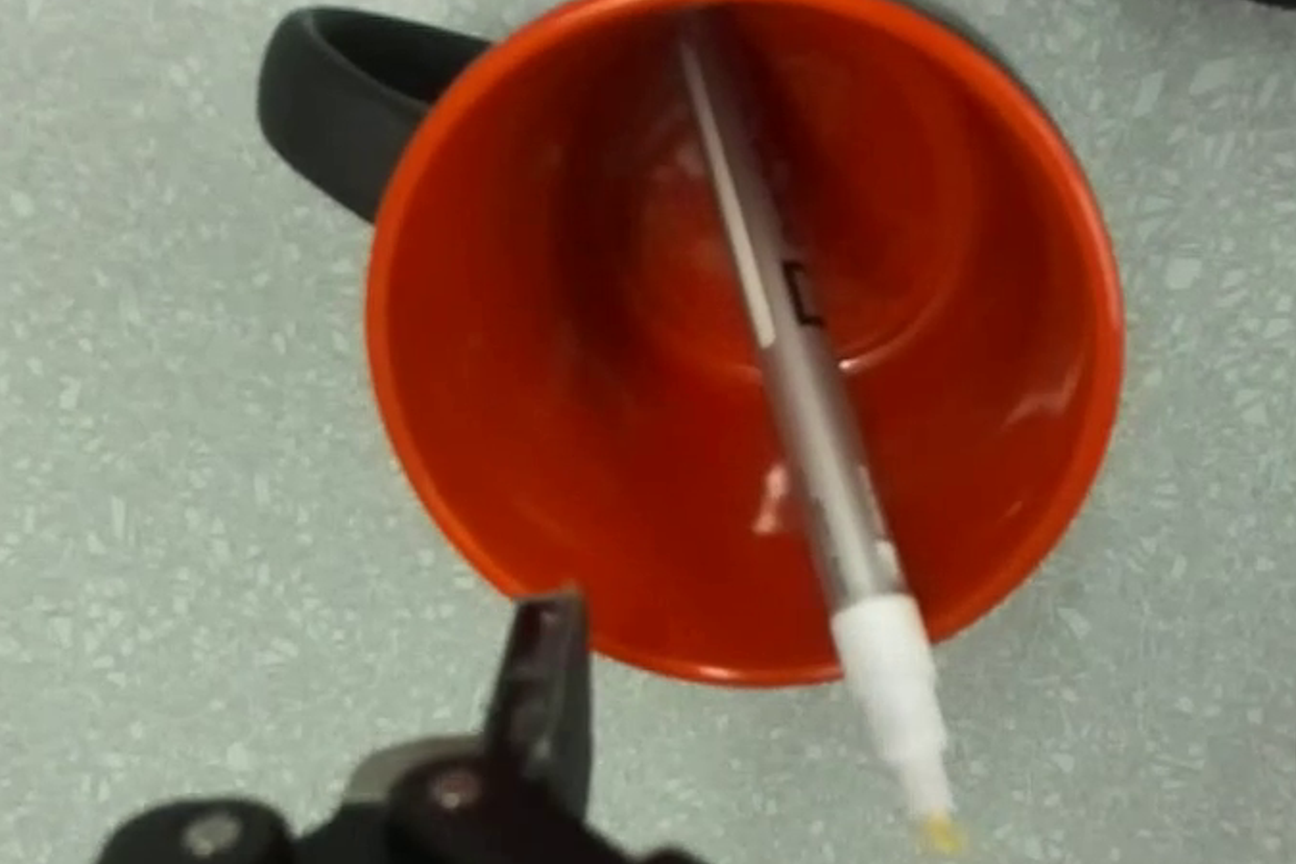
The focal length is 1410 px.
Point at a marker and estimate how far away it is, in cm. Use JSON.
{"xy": [874, 617], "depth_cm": 16.5}
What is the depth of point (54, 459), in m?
0.291
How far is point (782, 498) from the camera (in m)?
0.207
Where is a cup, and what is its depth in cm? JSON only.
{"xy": [559, 338], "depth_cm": 21.5}
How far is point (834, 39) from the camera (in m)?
0.216
